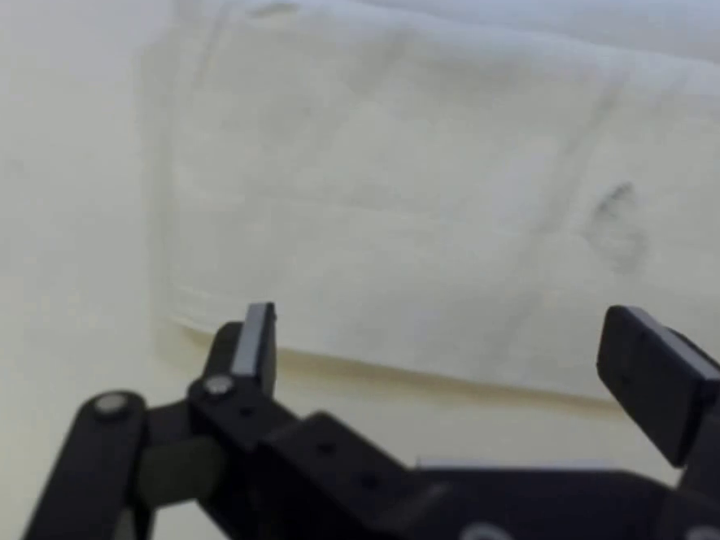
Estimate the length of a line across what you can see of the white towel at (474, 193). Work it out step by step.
True size ≈ 14.2 cm
Edge pixels: (443, 373), (503, 29)
Apparent size = √((503 - 443)² + (373 - 29)²) = 349 px
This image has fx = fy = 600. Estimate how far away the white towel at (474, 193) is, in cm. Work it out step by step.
Depth = focal length × true size / apparent size = 600 × 14.2 / 349 = 24.4 cm
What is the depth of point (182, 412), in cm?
11.4
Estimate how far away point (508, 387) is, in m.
0.266
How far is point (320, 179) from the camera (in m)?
0.241
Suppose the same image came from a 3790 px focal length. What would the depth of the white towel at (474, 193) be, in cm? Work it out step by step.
Depth = focal length × true size / apparent size = 3790 × 14.2 / 349 = 154.2 cm
